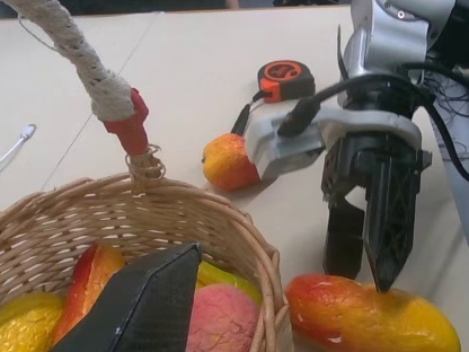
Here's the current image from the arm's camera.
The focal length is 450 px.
For the tape measure @ (x=285, y=80), is its width over 4.7 centimetres? Write 1 for yes and 0 for no.
=> 1
